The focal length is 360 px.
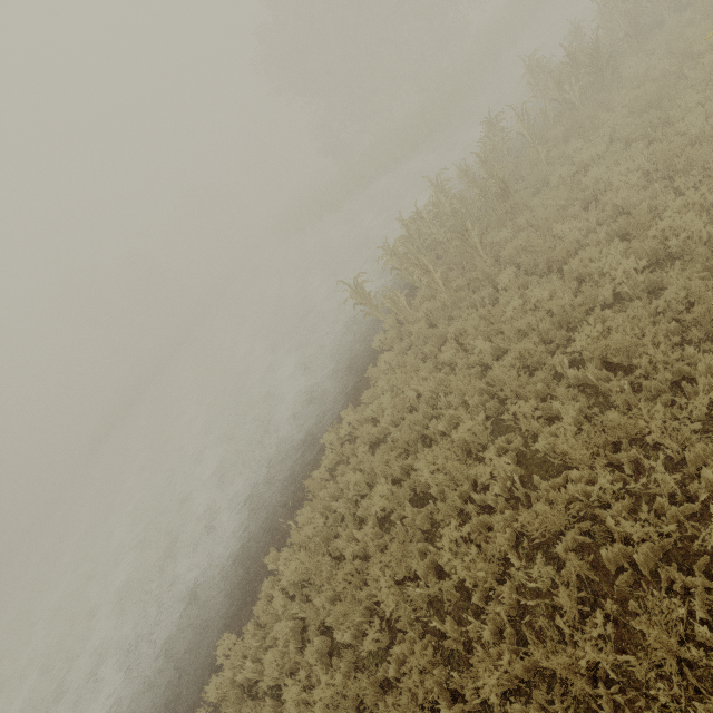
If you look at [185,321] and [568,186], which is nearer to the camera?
[568,186]

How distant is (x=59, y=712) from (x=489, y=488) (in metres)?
15.1

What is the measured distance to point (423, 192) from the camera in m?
17.6

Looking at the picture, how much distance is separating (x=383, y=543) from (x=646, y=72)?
1377 centimetres

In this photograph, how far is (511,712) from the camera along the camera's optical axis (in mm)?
3877

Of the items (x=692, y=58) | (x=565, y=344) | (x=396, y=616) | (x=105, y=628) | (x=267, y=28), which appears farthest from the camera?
(x=267, y=28)

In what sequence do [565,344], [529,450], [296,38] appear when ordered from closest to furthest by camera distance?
1. [529,450]
2. [565,344]
3. [296,38]

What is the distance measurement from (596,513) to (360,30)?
33.8m

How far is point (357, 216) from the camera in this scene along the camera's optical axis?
78.6 ft

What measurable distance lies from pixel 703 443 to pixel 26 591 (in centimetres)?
3410

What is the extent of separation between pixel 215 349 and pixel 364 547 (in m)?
26.1

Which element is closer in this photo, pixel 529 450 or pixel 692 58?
pixel 529 450

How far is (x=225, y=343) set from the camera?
2805cm

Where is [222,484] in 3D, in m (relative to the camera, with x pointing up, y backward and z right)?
(-4.58, -12.80, -4.82)

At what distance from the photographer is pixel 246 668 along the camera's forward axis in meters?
6.32

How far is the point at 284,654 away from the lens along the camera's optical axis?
6246 millimetres

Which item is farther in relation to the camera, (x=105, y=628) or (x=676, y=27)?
(x=105, y=628)

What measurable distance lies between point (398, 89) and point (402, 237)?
26.5m

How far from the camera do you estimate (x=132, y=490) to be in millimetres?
20609

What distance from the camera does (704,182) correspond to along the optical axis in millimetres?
6250

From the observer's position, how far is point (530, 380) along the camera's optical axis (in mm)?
6125
